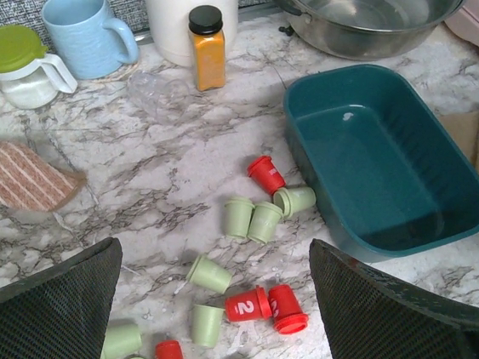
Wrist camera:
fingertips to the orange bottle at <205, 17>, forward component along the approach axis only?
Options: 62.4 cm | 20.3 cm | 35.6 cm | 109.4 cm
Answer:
35.6 cm
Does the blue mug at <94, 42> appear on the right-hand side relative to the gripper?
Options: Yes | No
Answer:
No
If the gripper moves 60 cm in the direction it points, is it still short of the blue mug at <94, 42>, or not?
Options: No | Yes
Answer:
No
